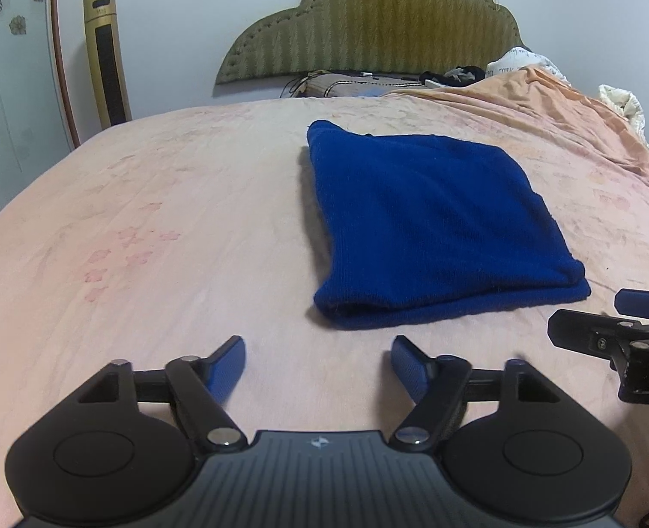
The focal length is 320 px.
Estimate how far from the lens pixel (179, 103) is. Approximately 1.231 m
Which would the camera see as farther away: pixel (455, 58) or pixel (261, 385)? Pixel (455, 58)
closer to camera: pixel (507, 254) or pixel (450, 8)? Pixel (507, 254)
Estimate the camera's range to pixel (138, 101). Approximately 1.149 m
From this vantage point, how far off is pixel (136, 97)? Approximately 1.134 m
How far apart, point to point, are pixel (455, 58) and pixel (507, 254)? Approximately 1.778 m
